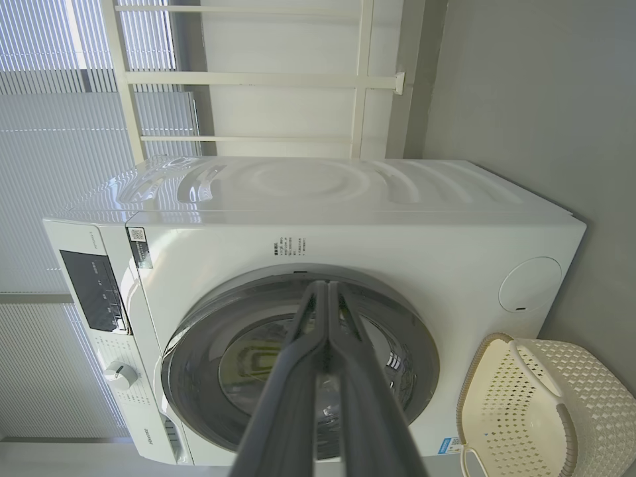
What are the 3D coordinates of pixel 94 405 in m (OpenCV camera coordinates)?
(-1.350, 1.008, 1.915)

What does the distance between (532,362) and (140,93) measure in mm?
1330

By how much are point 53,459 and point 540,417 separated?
279.0 cm

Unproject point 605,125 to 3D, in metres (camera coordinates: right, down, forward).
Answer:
(0.404, -0.159, 0.443)

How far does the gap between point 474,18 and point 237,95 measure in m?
0.735

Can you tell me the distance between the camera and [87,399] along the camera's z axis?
6.210 feet

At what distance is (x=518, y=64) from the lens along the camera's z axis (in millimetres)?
622

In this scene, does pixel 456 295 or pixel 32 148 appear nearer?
pixel 456 295

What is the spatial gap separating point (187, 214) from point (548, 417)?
702 millimetres

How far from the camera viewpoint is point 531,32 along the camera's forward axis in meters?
0.581

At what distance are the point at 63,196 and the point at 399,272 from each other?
4.802ft

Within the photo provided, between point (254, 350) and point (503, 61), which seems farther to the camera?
point (503, 61)

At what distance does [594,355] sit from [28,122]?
1.792 m

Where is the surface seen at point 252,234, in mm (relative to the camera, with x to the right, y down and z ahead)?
(-89, -5, 439)

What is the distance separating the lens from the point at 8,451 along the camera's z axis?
2033 millimetres

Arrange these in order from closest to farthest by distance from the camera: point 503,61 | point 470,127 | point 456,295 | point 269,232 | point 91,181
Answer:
point 269,232, point 456,295, point 503,61, point 470,127, point 91,181

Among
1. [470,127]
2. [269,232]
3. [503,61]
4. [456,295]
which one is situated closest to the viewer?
[269,232]

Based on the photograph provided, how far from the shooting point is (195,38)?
1039mm

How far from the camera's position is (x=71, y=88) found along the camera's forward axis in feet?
3.778

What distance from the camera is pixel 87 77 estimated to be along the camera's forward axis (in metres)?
1.138

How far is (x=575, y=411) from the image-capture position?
37.6 centimetres

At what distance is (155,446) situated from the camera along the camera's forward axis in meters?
0.633

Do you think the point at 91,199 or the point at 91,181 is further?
the point at 91,181
